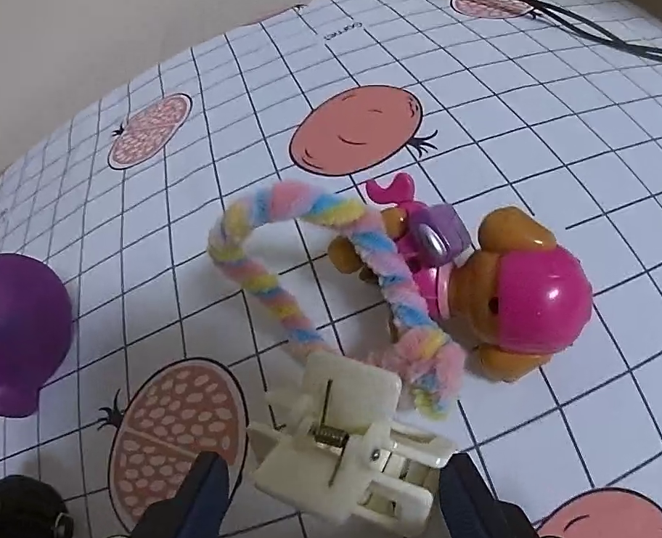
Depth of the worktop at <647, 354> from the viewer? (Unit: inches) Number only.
5.0
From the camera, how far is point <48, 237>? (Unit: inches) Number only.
9.6
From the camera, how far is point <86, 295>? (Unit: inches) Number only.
8.0
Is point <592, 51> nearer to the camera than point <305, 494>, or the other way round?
point <305, 494>
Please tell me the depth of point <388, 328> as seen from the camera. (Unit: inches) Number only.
6.0
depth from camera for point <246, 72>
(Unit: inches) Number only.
10.9
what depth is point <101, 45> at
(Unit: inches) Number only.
12.9
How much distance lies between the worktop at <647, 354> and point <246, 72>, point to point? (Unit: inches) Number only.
10.8
